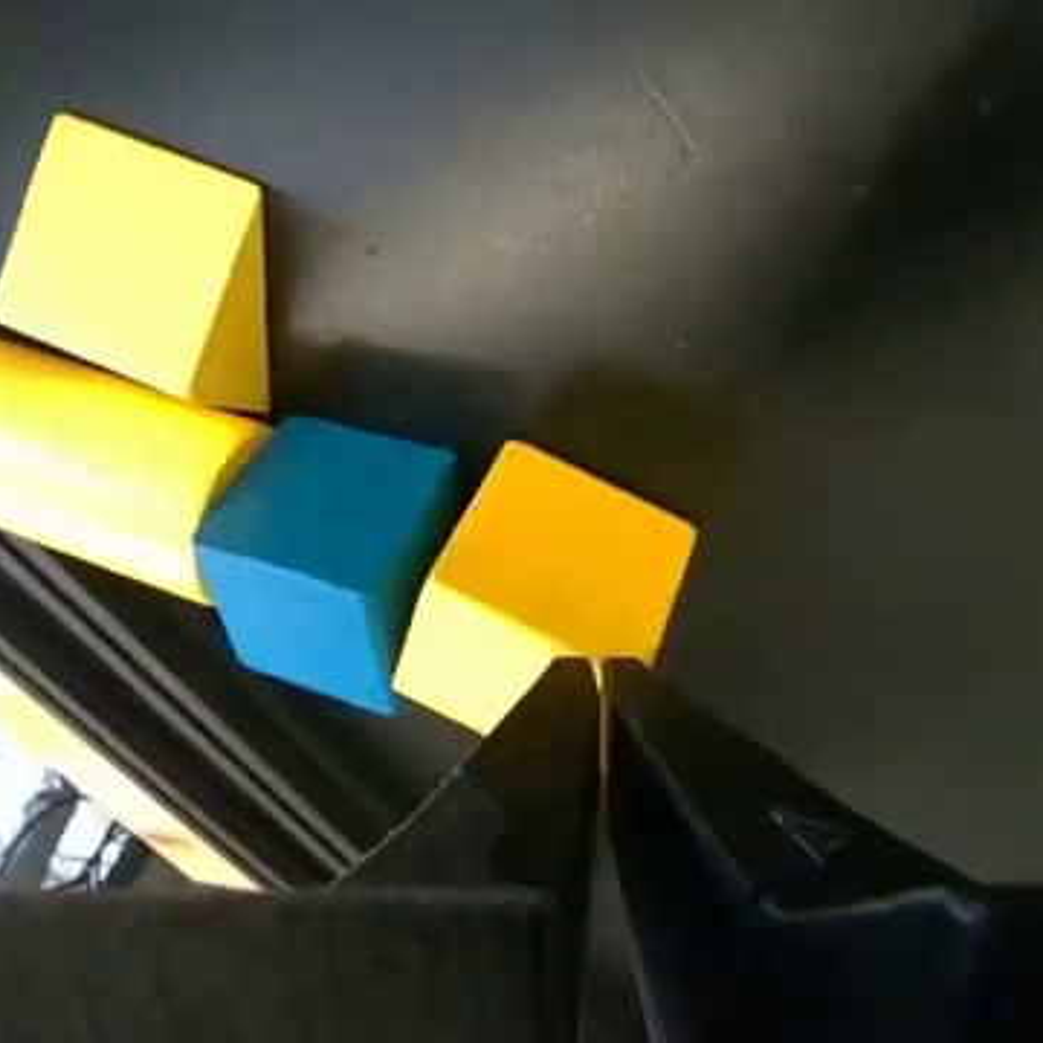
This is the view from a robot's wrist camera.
> A point one quarter of the way from the yellow cube at pixel (557, 572) toward the blue cube at pixel (325, 554) lies on which side of the yellow cube at pixel (557, 572), right or left?
A) left B) right
A
> Suppose someone rolled the blue cube at pixel (325, 554) directly at the yellow wedge. Would it head toward the left or right of the photo?
A) left B) right
A
> To put a marker next to the yellow wedge on the side nearest the yellow cube at pixel (557, 572), should it go on the right or left of the yellow wedge in the photo?
A) right B) left
A
> If y grows downward from the top of the photo, does the yellow wedge have a smaller y than the yellow cylinder at pixel (42, 459)?
A) yes B) no
A
> Which way should the wrist camera pan, right or left, to push the yellow cylinder at pixel (42, 459) out of the image soonest?
A) left B) right
B
